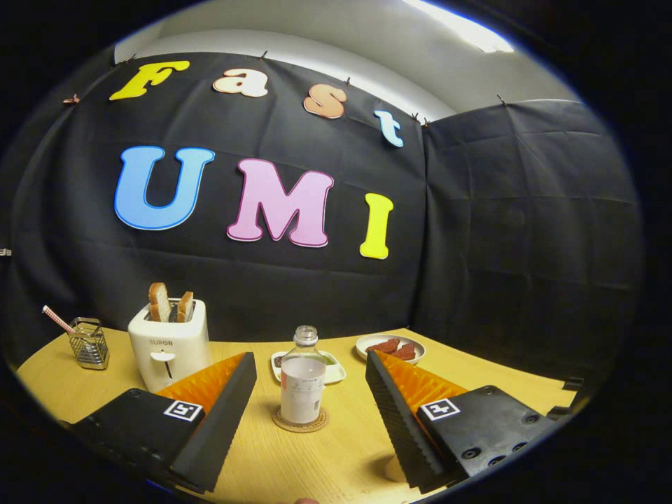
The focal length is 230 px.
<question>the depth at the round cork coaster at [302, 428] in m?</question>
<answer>0.235 m</answer>
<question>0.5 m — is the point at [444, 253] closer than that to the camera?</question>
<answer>no</answer>
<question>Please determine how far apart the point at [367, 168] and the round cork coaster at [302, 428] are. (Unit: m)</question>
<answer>1.022 m</answer>
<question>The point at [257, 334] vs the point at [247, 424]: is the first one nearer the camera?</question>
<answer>no</answer>
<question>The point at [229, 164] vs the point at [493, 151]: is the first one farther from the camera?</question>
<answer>no</answer>
